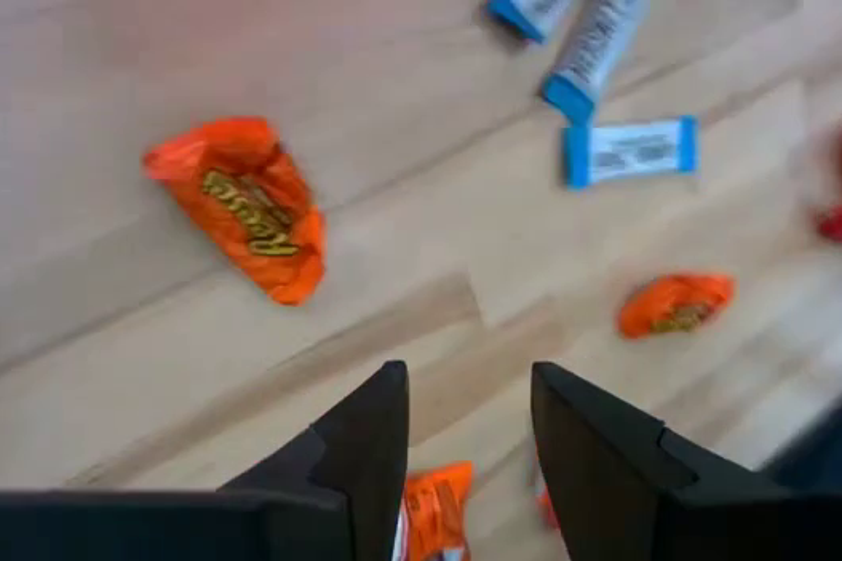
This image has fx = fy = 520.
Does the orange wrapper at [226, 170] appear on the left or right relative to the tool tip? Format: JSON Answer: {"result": "left"}
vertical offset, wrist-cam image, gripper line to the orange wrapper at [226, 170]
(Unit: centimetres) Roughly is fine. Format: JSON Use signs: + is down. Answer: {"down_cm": -3}
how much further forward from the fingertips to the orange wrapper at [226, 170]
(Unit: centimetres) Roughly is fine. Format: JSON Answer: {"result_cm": 11}
